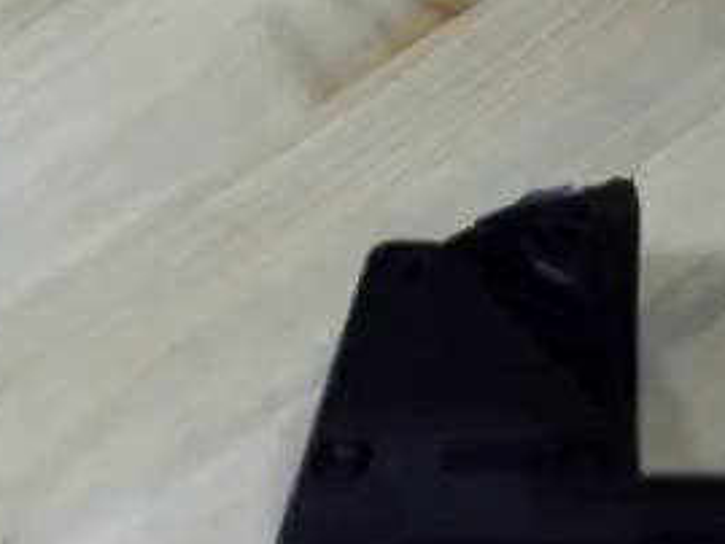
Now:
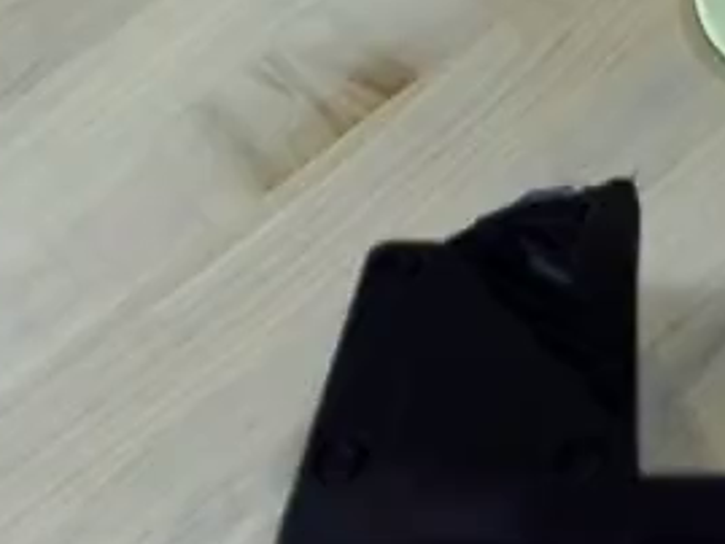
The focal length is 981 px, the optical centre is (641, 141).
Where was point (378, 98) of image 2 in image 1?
[438, 19]
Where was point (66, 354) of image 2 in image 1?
[127, 232]
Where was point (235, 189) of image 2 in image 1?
[295, 95]
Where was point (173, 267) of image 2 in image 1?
[233, 162]
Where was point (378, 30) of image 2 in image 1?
out of view
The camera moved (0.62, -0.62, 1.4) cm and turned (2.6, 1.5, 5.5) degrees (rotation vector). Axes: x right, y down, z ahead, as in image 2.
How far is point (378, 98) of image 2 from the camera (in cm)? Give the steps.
Same point in image 1: (438, 19)
Lens distortion: small
Without the rotation = (438, 19) rotated by (-2.6, -1.5, -5.5) degrees = (403, 85)
Disparity in x = 403 - 378 = 25 px
Pixels from centre = 403 - 641 = -238 px
Depth = (focal length * move right - pixels from centre * move ahead) / disparity = (981 * 0.62 - (-238) * 1.4) / 25 = (608.22 - (-333.2)) / 25 = 941.42 / 25 = 37.7 cm
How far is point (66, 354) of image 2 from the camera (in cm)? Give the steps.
Same point in image 1: (127, 232)
Lens distortion: small
Without the rotation = (127, 232) rotated by (-2.6, -1.5, -5.5) degrees = (104, 330)
Disparity in x = 104 - 66 = 38 px
Pixels from centre = 104 - 641 = -537 px
Depth = (focal length * move right - pixels from centre * move ahead) / disparity = (981 * 0.62 - (-537) * 1.4) / 38 = (608.22 - (-751.8)) / 38 = 1360.02 / 38 = 35.8 cm
